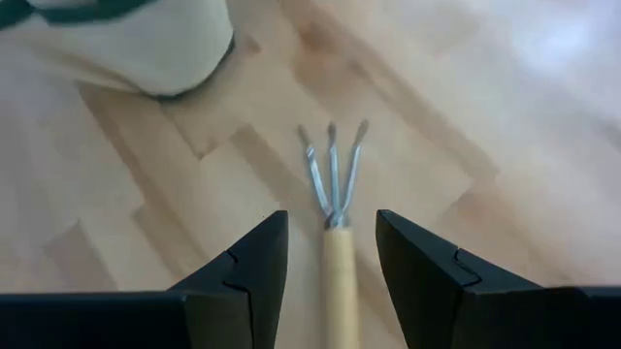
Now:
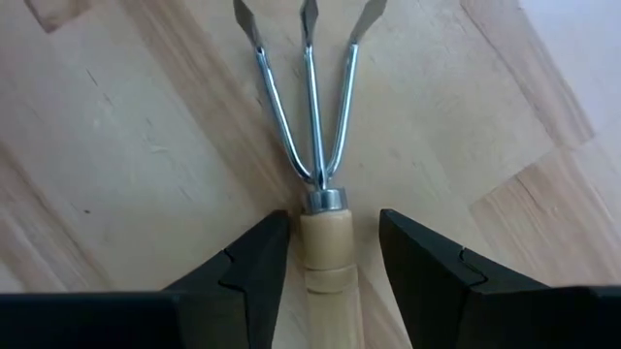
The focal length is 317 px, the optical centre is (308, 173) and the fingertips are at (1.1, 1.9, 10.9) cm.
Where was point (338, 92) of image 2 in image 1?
[350, 171]
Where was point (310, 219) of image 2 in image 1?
[328, 233]
